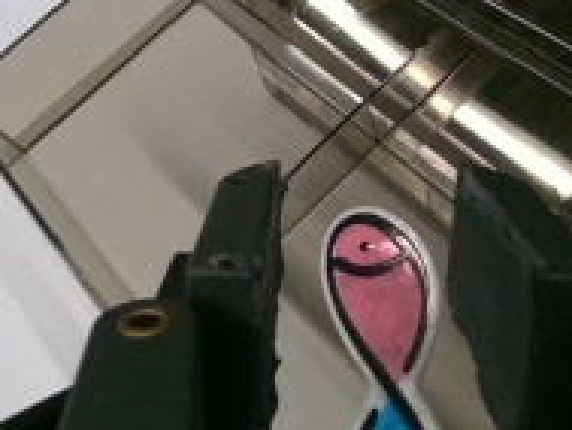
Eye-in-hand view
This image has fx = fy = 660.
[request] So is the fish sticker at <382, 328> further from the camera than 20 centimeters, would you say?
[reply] No.
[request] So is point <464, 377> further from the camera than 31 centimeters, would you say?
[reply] No.
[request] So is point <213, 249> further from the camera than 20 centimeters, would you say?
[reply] No.
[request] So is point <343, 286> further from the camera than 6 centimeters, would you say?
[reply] Yes.
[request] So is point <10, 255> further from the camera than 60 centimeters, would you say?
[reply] No.
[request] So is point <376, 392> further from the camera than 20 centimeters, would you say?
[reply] No.
